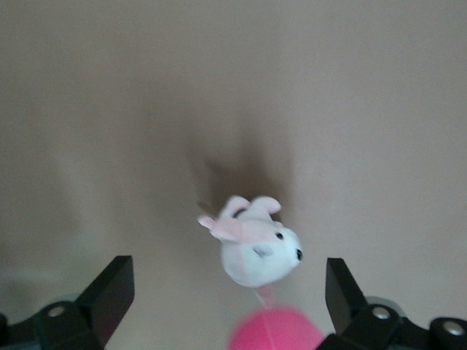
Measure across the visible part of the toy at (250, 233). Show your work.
Physical size ≈ 14.4 cm
Opposite edges: (231, 198), (276, 281)
Apparent size = √((276 − 231)² + (281 − 198)²) = 94 px
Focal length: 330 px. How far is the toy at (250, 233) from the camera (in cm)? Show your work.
Distance from the camera = focal length × physical size ÷ apparent size = 330 × 14.4 ÷ 94 = 50.6 cm
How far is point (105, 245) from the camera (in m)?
0.609
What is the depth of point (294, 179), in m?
0.536
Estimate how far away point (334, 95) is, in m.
0.482
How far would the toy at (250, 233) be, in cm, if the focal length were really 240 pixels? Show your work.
Distance from the camera = focal length × physical size ÷ apparent size = 240 × 14.4 ÷ 94 = 36.8 cm
